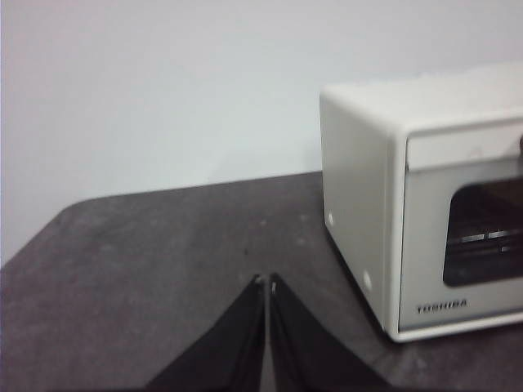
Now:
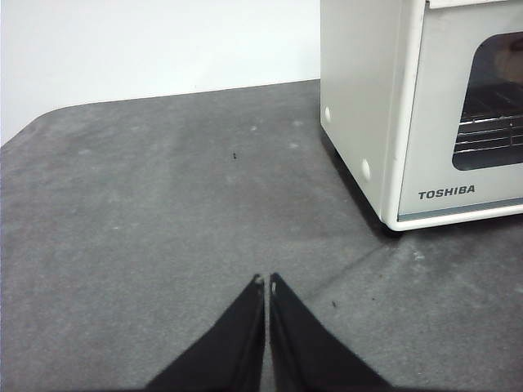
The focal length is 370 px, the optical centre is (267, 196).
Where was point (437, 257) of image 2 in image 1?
[438, 365]
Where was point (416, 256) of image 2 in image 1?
[419, 363]
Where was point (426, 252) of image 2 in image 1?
[428, 360]
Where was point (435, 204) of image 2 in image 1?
[432, 317]
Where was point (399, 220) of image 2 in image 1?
[400, 331]
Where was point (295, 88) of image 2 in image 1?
[300, 180]
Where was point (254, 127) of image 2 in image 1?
[264, 221]
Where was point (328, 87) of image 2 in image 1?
[331, 196]
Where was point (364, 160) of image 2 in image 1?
[366, 272]
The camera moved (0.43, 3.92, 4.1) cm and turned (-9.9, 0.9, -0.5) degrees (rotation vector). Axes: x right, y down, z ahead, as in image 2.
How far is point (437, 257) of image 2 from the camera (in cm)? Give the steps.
Same point in image 1: (438, 365)
Lens distortion: small
With the camera's turn undone = (438, 365) rotated by (9.9, -0.9, 0.5) degrees = (420, 293)
Shift in y = 293 − 257 = 36 px
Pixels from centre = 293 − 196 = 97 px
Depth = (focal length × move down − pixels from centre × move ahead) ÷ shift = (370 × 3.92 − 97 × 4.1) ÷ 36 = (1450.4 − 397.7) ÷ 36 = 1052.7 ÷ 36 = 29.2 cm
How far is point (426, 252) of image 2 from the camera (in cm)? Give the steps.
Same point in image 1: (428, 360)
Lens distortion: small
With the camera's turn undone = (428, 360) rotated by (9.9, -0.9, 0.5) degrees = (411, 289)
Shift in y = 289 − 252 = 37 px
Pixels from centre = 289 − 196 = 93 px
Depth = (focal length × move down − pixels from centre × move ahead) ÷ shift = (370 × 3.92 − 93 × 4.1) ÷ 37 = (1450.4 − 381.3) ÷ 37 = 1069.1 ÷ 37 = 28.9 cm
